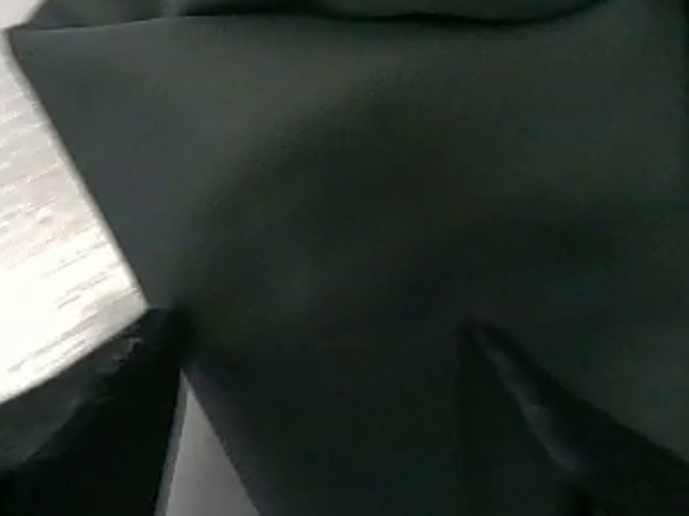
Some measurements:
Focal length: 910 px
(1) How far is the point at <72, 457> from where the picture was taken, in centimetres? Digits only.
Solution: 9.2
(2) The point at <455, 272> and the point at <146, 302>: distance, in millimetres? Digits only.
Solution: 54
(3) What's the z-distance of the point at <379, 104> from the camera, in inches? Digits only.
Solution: 5.6
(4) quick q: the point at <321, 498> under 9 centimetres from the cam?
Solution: Nope
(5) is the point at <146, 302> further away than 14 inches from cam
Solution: Nope
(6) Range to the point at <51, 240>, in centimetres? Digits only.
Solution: 16.9
